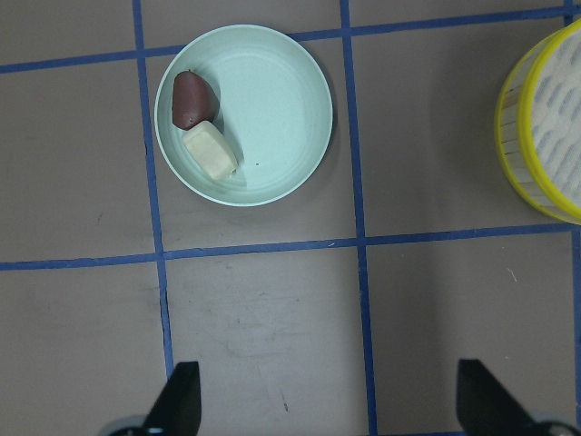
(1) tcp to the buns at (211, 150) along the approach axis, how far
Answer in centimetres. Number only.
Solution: 30.3
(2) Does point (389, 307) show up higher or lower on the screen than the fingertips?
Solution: higher
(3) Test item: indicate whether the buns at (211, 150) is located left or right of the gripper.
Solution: left
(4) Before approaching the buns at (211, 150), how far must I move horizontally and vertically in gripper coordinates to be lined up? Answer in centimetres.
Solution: left 10.1, then up 10.0
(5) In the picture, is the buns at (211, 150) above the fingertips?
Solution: yes
